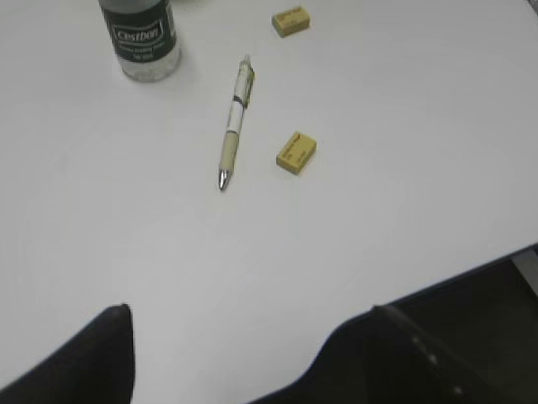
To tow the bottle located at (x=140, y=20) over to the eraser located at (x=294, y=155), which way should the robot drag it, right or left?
right
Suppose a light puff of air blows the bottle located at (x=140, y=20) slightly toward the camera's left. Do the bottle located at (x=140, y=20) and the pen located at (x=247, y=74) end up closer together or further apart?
further apart
